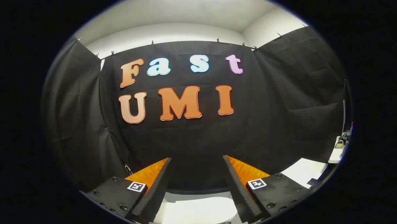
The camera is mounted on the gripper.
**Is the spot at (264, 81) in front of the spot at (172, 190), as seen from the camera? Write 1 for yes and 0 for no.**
0

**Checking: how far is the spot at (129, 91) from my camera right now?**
That's 93.7 cm.

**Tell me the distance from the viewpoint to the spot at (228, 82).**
108.4 cm or so.

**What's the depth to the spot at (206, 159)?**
About 95.8 cm.

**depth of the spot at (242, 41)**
137.4 cm or so.

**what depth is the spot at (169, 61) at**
About 104.8 cm.

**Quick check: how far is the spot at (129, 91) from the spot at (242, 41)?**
Estimated: 192.9 cm.

